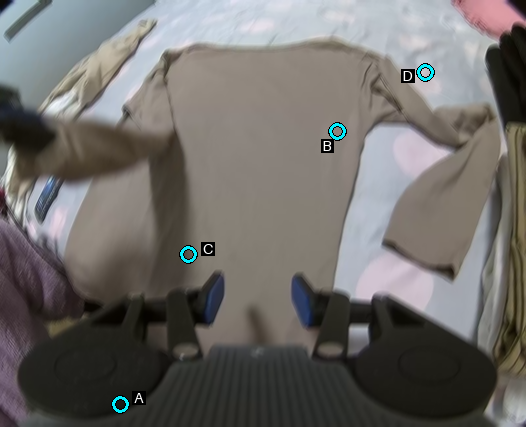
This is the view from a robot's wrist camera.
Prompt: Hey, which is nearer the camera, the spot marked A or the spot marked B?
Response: The spot marked A

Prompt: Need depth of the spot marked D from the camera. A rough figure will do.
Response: 27 cm

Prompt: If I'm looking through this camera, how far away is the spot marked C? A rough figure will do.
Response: 25 cm

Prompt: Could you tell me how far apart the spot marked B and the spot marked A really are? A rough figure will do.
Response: 29 cm

